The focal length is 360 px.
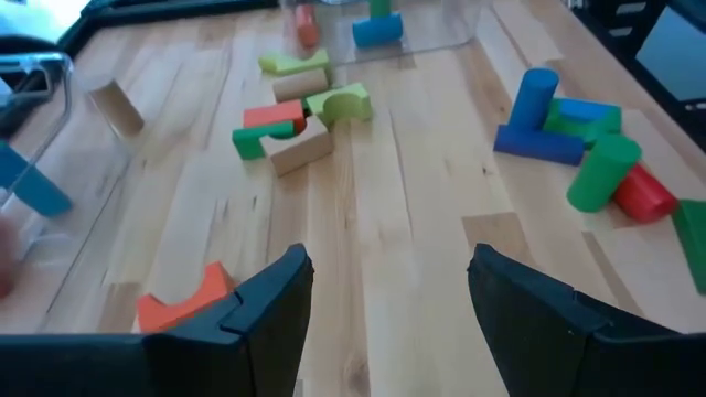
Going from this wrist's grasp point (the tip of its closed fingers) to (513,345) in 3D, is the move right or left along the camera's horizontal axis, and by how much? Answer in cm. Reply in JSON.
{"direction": "right", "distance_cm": 2.5}

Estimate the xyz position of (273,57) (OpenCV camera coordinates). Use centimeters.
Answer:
(-10.6, -18.2, 45.1)

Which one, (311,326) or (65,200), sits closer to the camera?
(311,326)

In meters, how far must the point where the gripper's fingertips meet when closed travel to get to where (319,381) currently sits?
0.162

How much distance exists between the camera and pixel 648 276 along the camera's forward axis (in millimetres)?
256

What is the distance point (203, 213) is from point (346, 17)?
0.375 m

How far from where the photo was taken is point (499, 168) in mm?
330

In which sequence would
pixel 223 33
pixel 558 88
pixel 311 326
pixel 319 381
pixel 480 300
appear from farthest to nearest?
pixel 223 33
pixel 558 88
pixel 311 326
pixel 319 381
pixel 480 300

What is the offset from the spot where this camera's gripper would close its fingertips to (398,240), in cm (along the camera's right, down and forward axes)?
(2.4, 1.3, 18.3)

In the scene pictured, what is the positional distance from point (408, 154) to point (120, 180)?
0.965 feet

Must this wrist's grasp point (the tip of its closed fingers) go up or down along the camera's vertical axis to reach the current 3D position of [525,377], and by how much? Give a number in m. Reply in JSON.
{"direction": "down", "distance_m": 0.019}

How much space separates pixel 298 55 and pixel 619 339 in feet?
1.586

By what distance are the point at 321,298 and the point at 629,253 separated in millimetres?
235

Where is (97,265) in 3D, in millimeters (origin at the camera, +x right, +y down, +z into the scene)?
(-222, 54, 303)

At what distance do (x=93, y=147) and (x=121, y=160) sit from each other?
52 millimetres

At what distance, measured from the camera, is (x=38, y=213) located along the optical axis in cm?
34.4

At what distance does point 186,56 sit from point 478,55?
1.312ft

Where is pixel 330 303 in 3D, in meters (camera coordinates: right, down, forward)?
(-0.019, 0.076, 0.265)

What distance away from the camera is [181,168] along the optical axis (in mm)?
368

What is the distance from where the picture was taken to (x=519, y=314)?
7.8 centimetres

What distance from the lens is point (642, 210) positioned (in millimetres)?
269

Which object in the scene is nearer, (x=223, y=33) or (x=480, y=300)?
(x=480, y=300)

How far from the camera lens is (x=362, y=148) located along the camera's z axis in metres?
0.362

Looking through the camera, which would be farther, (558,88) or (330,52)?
(330,52)

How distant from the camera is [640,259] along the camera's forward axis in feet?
0.867

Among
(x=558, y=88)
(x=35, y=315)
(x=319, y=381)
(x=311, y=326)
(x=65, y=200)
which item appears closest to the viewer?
(x=319, y=381)

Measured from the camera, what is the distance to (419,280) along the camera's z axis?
270mm
